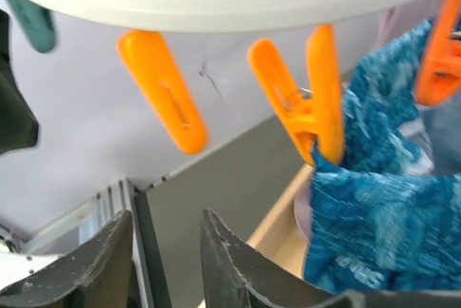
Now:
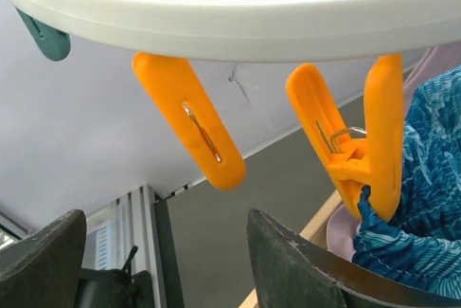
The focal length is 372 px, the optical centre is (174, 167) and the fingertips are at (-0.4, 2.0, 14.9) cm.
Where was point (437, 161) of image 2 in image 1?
[372, 118]
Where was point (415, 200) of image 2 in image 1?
[356, 150]
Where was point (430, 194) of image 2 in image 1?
[367, 145]
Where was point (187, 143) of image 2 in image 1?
[161, 112]
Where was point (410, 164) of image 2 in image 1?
[351, 121]
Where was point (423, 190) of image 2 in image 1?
[362, 142]
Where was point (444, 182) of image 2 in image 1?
[378, 135]
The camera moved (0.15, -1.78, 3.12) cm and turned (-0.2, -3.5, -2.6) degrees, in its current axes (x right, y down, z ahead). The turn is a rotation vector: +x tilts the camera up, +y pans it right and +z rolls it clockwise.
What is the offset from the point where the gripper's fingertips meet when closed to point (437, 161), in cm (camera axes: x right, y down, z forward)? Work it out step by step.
In image 1: (372, 118)
Lens distortion: small
With the camera's turn undone = (372, 118) rotated by (0.2, 3.5, 2.6) degrees = (404, 125)
Shift in y = 125 − 161 = -36 px
Pixels from centre = 125 − 167 = -42 px
Depth = (focal length × move down − pixels from centre × move ahead) / shift = (372 × (-1.78) − (-42) × 3.12) / (-36) = (-662.16 − (-131.04)) / (-36) = -531.12 / (-36) = 14.8 cm
Right of the camera = (x − centre x) × depth / focal length = (437 − 174) × 14.8 / 372 = 10.5 cm
Down from the camera = (y − centre y) × depth / focal length = (161 − 167) × 14.8 / 372 = -0.2 cm
From the fingertips = (right, down, depth) − fingertips = (10.5, -0.2, 14.8) − (-0.4, 2.0, 14.9) = (10.9, -2.2, -0.1) cm
Between the fingers? no
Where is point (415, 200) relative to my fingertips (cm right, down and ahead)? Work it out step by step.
In image 1: (356, 150)
Lens distortion: small
With the camera's turn undone = (356, 150) rotated by (0.2, 3.5, 2.6) degrees = (386, 157)
Shift in y = 157 − 200 = -43 px
Pixels from centre = 157 − 167 = -10 px
Depth = (focal length × move down − pixels from centre × move ahead) / shift = (372 × (-1.78) − (-10) × 3.12) / (-43) = (-662.16 − (-31.2)) / (-43) = -630.96 / (-43) = 14.7 cm
Right of the camera = (x − centre x) × depth / focal length = (415 − 174) × 14.7 / 372 = 9.5 cm
Down from the camera = (y − centre y) × depth / focal length = (200 − 167) × 14.7 / 372 = 1.3 cm
From the fingertips = (right, down, depth) − fingertips = (9.5, 1.3, 14.7) − (-0.4, 2.0, 14.9) = (9.9, -0.7, -0.2) cm
Between the fingers? no
